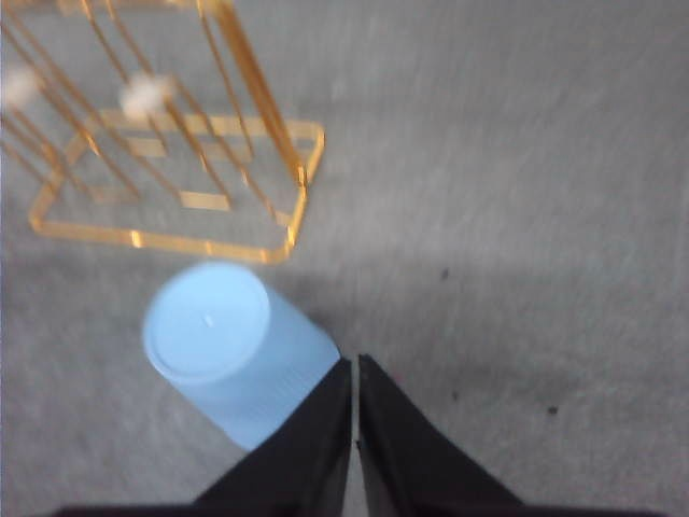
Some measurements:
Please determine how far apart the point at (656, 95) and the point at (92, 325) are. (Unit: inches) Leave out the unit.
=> 18
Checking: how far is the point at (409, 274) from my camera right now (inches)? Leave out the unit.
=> 13
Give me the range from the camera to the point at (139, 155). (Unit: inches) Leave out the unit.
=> 17
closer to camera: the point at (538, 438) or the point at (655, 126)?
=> point at (538, 438)
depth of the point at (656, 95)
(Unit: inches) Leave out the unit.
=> 15
